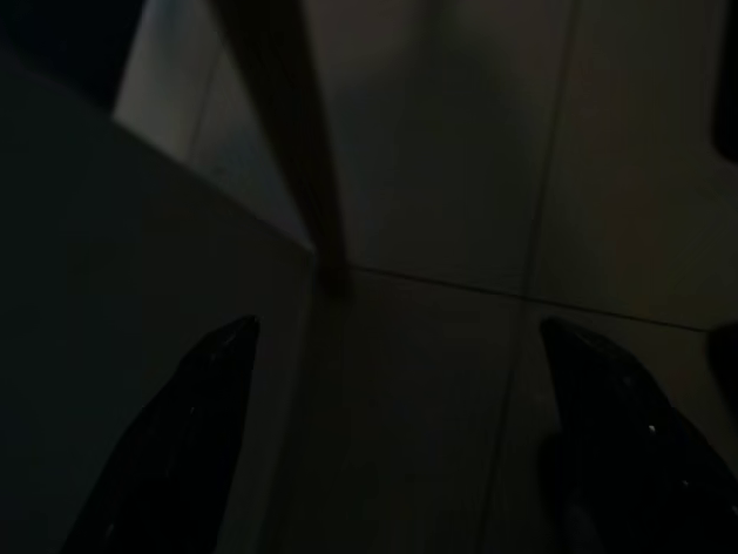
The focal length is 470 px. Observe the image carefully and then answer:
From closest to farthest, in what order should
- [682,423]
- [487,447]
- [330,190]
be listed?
[682,423], [330,190], [487,447]

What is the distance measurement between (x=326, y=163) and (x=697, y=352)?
20.79 inches

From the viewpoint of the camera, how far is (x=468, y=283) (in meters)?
0.666

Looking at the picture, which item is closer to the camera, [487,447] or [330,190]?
[330,190]

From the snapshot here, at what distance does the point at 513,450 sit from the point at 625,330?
0.707 feet

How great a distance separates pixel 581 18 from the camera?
27.79 inches

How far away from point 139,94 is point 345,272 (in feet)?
1.774

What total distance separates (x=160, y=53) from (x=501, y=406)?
0.844 metres

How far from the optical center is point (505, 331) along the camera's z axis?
0.645 meters

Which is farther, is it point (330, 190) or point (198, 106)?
point (198, 106)

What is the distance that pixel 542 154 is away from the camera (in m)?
0.681

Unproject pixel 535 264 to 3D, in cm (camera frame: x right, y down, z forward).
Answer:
(23.1, -1.7, 65.2)

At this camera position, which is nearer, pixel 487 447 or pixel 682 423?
pixel 682 423

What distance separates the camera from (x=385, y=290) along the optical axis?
690 mm

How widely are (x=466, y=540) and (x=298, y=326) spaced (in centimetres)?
35.5

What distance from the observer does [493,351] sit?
2.109 feet

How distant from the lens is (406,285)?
68.5 centimetres

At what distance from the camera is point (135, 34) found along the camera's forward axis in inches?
34.22

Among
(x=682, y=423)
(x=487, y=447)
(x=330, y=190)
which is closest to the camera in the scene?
(x=682, y=423)

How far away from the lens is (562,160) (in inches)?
26.52

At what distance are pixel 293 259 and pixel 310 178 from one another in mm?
183

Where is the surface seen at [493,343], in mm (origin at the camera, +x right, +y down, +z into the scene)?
(170, 91, 645)

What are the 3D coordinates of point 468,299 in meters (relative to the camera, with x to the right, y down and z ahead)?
(0.140, 0.032, 0.662)
